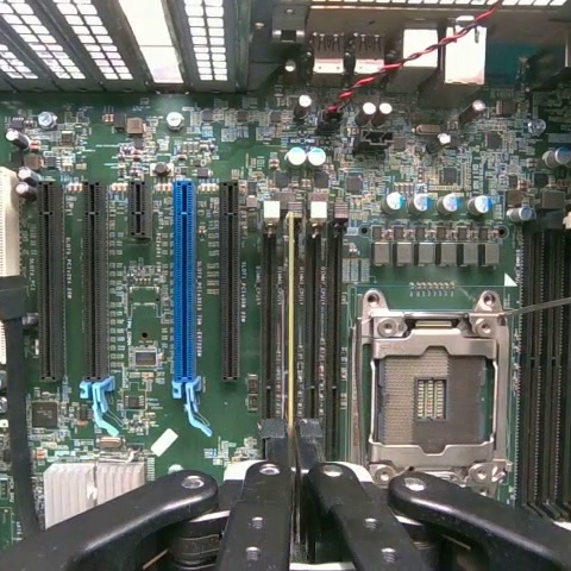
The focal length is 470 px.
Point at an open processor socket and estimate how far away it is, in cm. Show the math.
Pixel: (433, 387)
Endpoints: (370, 392), (508, 392)
Size in the image = 508 − 370 = 138 px
True size ≈ 6.8 cm
Distance = focal length × true size / size in the image = 470 × 6.8 / 138 = 23.2 cm
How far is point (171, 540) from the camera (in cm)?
9.4
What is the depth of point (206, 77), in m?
0.20
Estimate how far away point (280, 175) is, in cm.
22.0
